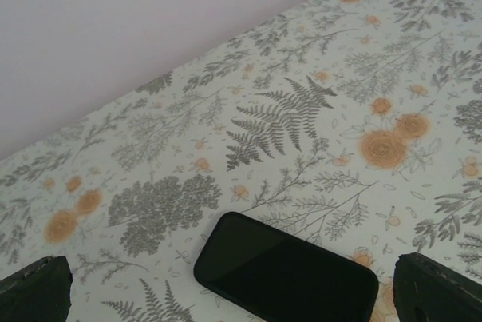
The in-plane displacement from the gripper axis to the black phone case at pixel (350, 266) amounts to 10.4 centimetres to the right and 14.1 centimetres down.
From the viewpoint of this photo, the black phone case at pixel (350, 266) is 29.2 centimetres away.
